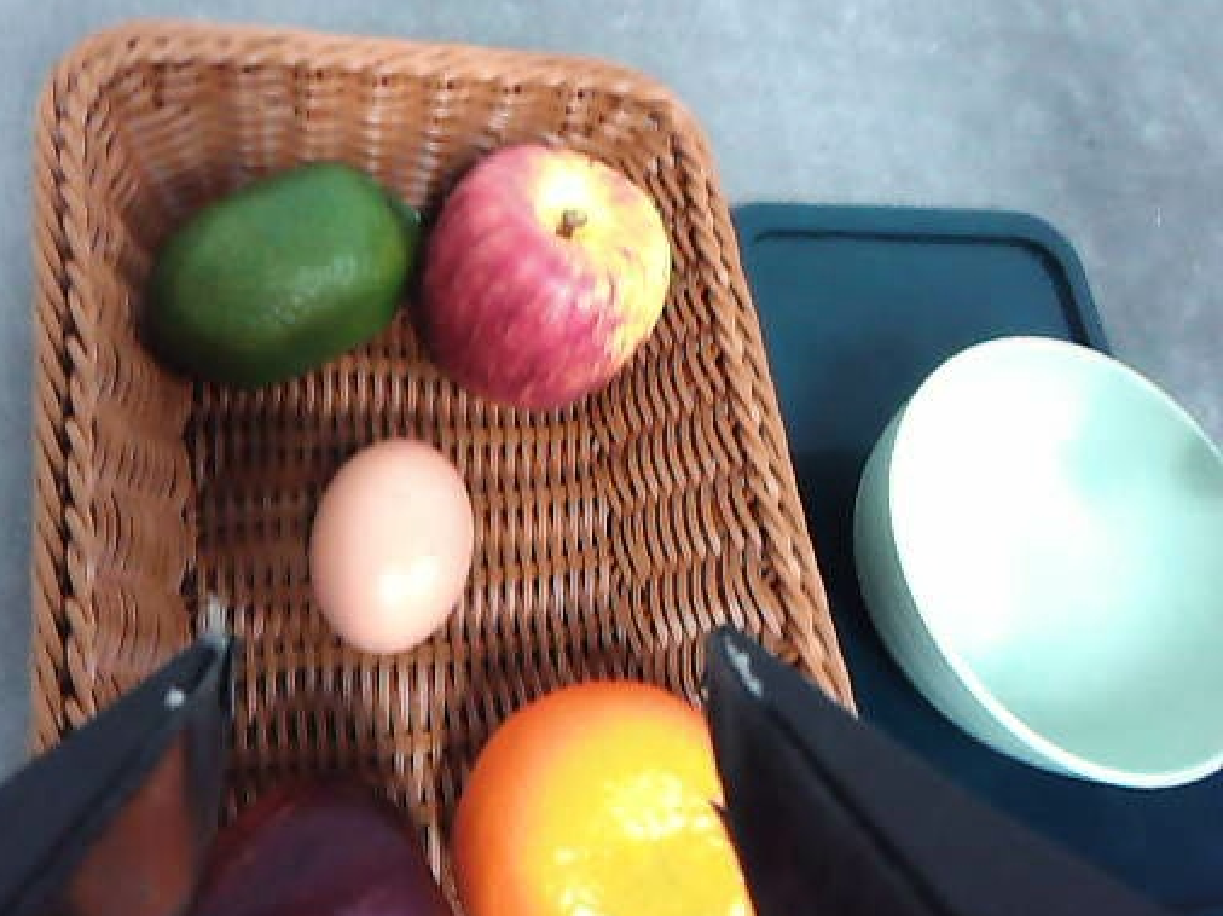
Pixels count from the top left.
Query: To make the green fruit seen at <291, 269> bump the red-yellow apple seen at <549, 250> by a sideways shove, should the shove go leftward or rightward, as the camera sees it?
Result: rightward
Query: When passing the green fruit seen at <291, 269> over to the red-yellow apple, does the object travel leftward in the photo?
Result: no
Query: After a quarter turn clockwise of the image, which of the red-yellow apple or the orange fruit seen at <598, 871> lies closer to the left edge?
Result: the orange fruit
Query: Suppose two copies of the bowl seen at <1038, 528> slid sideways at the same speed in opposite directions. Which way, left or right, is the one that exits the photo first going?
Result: right
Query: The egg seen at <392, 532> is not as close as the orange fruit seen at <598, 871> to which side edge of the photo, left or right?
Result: right
